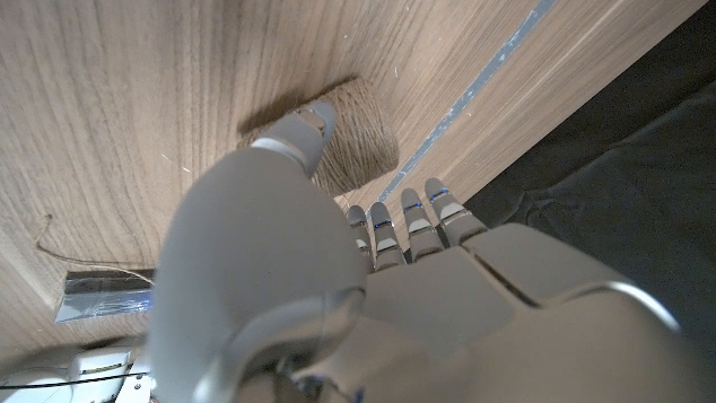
Pixel <137, 317> is less than 8.9in from camera, true? Write 1 for yes and 0 for no. -> 0
Pixel <612, 129> is less than 30in from camera, true? Write 1 for yes and 0 for no. -> 1
Pixel <364, 81> is less than 3.4in from camera, true? Write 1 for yes and 0 for no. -> 0
Pixel <103, 303> is less than 6.7in from camera, true? Write 1 for yes and 0 for no. -> 0
